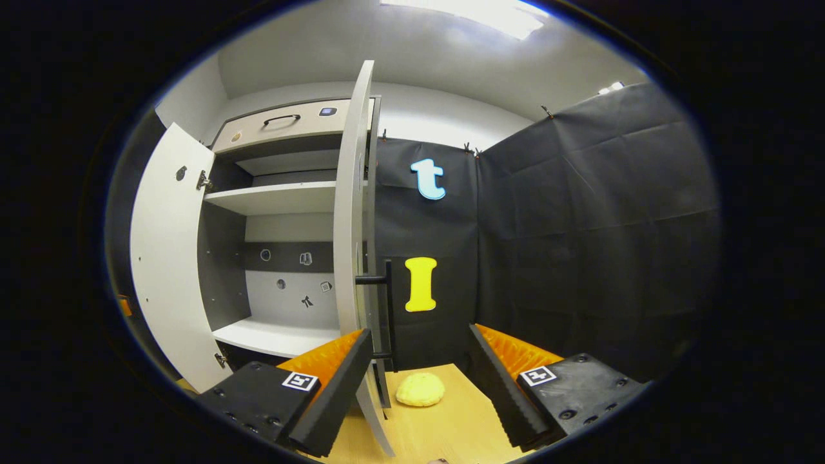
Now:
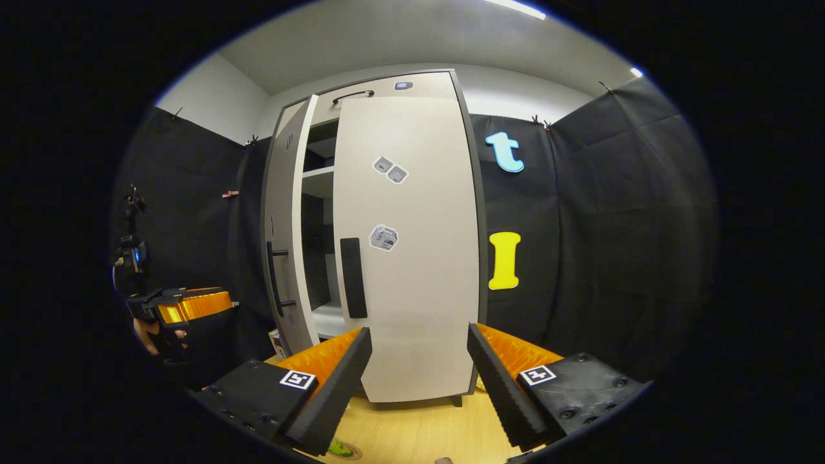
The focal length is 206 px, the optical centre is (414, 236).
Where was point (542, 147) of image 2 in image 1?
[467, 175]
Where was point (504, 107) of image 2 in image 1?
[438, 133]
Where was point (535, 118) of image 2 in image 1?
[466, 146]
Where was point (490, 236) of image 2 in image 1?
[405, 261]
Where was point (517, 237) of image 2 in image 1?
[433, 262]
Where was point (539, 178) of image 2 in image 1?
[459, 205]
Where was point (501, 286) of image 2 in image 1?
[418, 308]
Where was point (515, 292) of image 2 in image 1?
[432, 314]
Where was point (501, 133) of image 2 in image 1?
[428, 160]
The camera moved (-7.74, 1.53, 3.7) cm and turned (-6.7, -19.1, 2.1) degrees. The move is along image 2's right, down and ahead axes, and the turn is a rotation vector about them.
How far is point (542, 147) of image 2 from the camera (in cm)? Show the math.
Same point in image 1: (467, 175)
Lens distortion: too large to triangulate
Estimated depth ≈ 98.8 cm
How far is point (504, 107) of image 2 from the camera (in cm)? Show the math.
Same point in image 1: (438, 133)
Lens distortion: too large to triangulate
Estimated depth ≈ 105.3 cm
